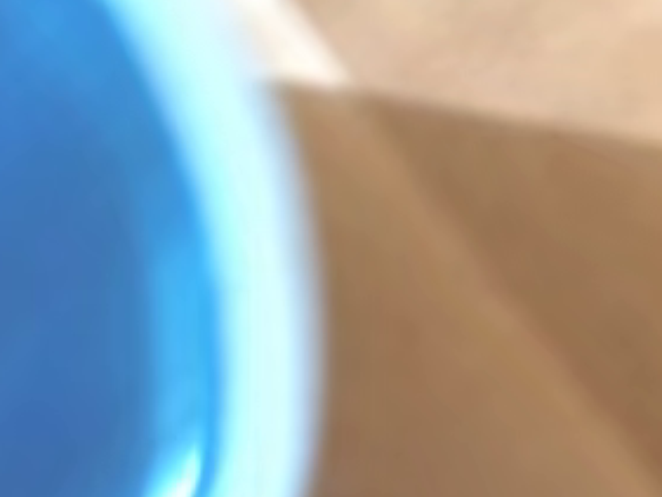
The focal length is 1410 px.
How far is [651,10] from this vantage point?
198mm

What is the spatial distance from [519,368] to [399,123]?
0.124ft

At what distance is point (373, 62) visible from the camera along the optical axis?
0.196m

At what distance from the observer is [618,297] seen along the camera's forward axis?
7.65 inches

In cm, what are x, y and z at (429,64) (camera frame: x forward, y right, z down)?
(19.6, 1.4, -2.6)

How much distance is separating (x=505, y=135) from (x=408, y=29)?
0.020 meters

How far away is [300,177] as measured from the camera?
0.626 feet

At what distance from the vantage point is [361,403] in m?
0.190

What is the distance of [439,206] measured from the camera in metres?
0.193

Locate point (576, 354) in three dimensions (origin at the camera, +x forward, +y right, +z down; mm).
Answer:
(193, 34, 15)

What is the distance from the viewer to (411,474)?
0.190 metres

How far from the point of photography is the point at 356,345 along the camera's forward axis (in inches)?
7.51

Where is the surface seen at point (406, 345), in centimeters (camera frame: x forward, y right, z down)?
(19.1, 1.0, 1.3)

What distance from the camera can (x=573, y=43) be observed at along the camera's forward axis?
197 millimetres

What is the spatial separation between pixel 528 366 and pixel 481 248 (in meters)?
0.017
